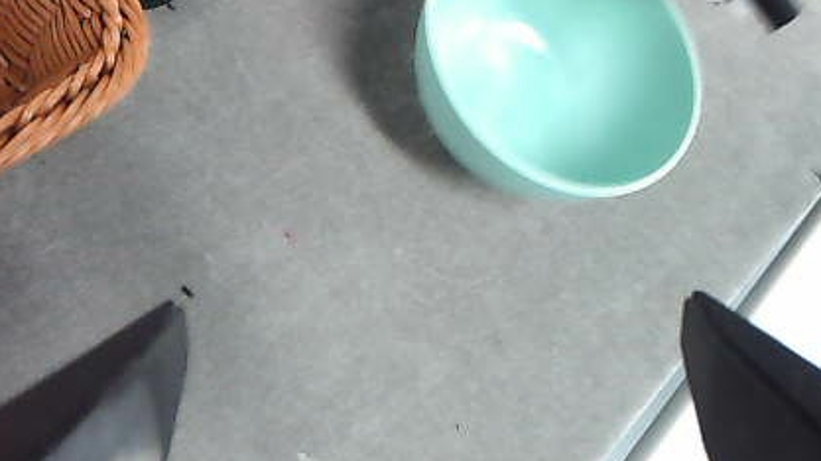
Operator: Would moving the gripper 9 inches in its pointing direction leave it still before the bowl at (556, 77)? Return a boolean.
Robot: True
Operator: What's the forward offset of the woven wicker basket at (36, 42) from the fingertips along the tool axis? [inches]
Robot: About 8.1 inches.
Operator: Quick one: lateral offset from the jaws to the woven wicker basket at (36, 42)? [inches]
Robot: Left 5.7 inches.
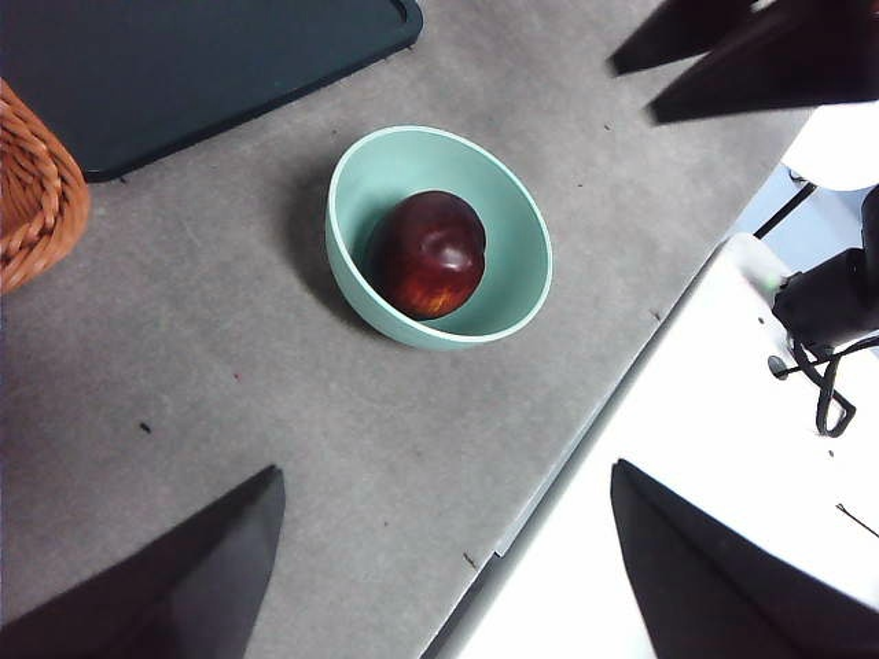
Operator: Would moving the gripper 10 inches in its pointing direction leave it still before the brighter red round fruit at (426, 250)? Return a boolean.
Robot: False
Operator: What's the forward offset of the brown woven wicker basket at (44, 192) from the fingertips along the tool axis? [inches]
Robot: About 4.7 inches.
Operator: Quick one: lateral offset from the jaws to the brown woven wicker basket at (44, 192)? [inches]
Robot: Left 5.7 inches.
